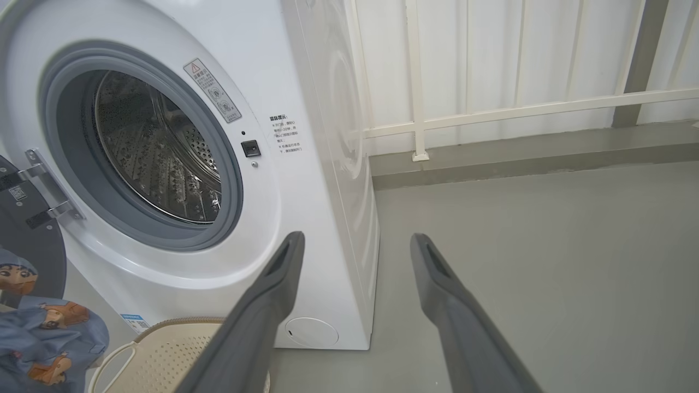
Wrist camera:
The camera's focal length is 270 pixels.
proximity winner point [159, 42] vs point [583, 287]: point [159, 42]
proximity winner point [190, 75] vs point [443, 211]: point [190, 75]
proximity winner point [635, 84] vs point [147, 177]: point [147, 177]
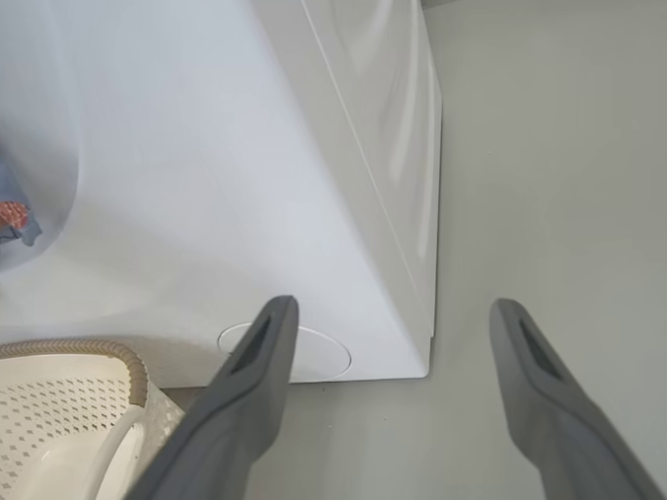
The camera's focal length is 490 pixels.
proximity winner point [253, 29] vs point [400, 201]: point [253, 29]
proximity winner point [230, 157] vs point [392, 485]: point [230, 157]
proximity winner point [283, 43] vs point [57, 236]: point [283, 43]
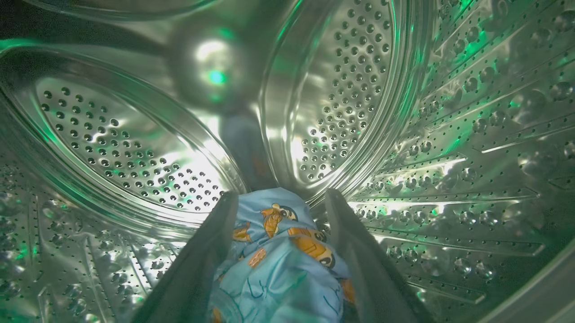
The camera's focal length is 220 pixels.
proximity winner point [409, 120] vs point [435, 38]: point [435, 38]
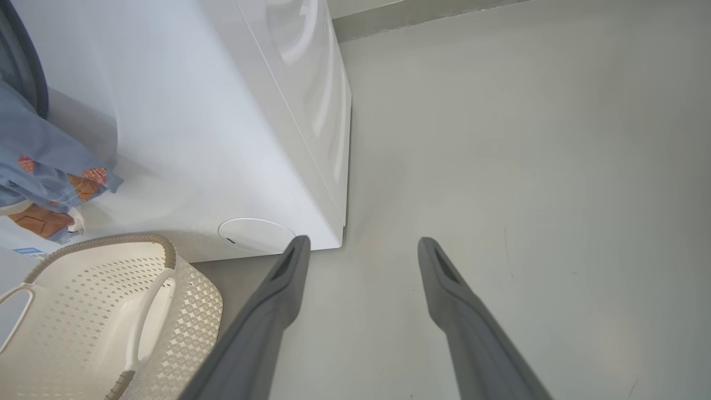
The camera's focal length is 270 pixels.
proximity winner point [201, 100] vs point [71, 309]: point [201, 100]
